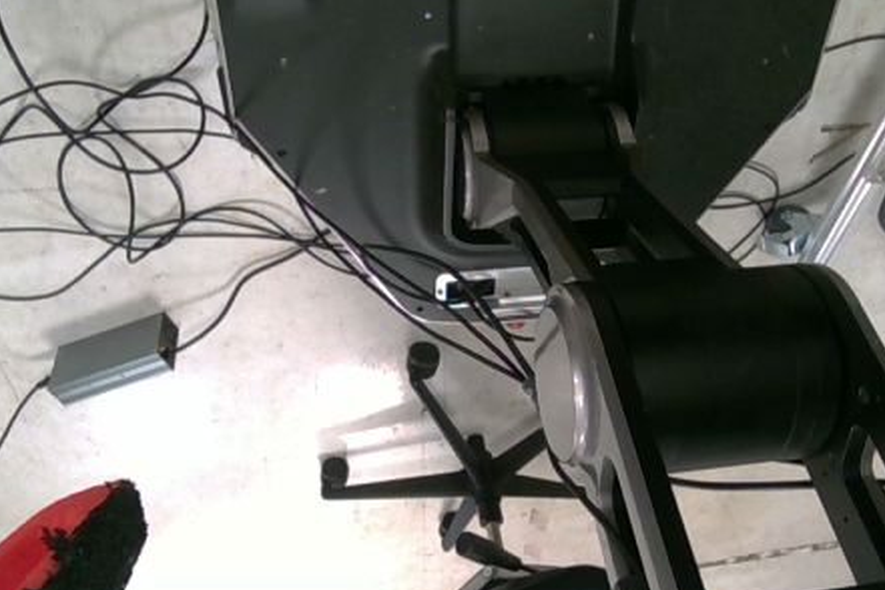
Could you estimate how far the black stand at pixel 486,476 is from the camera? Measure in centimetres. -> 159.1 centimetres.
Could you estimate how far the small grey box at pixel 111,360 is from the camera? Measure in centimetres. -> 128.7 centimetres.
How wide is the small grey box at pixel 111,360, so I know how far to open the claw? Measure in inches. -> 3.8 inches.
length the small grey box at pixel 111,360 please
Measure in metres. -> 0.224 metres.
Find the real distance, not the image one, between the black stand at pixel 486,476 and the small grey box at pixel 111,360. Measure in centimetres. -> 74.3 centimetres.
